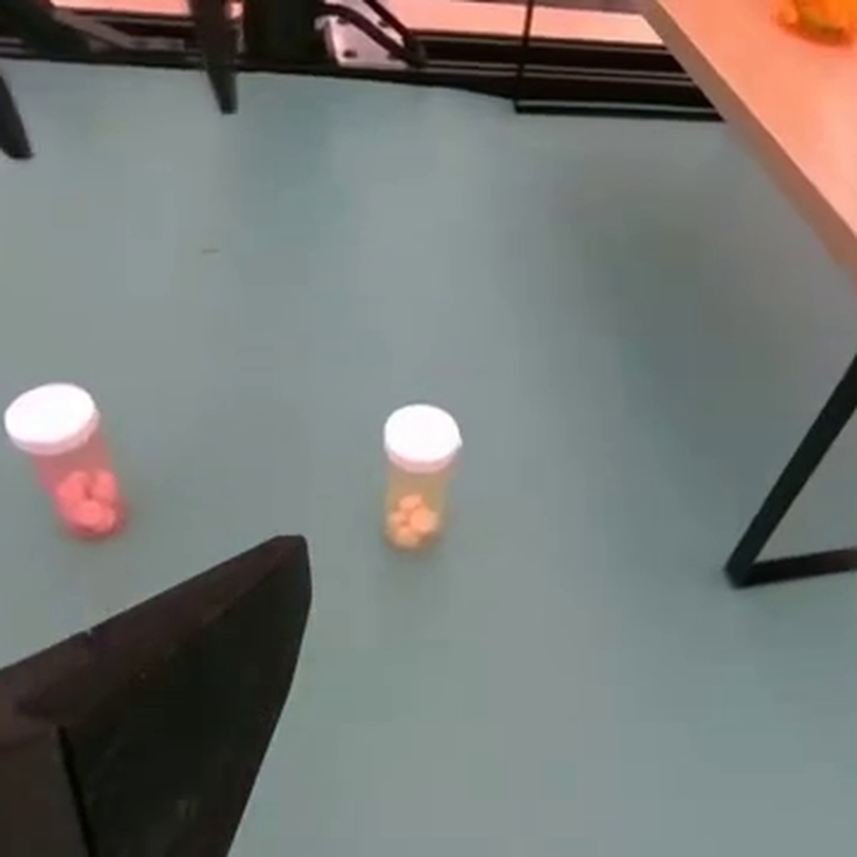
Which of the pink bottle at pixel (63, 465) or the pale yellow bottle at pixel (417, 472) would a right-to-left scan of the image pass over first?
The pale yellow bottle

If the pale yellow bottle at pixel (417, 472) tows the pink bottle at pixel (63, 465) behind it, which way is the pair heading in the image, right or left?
Right

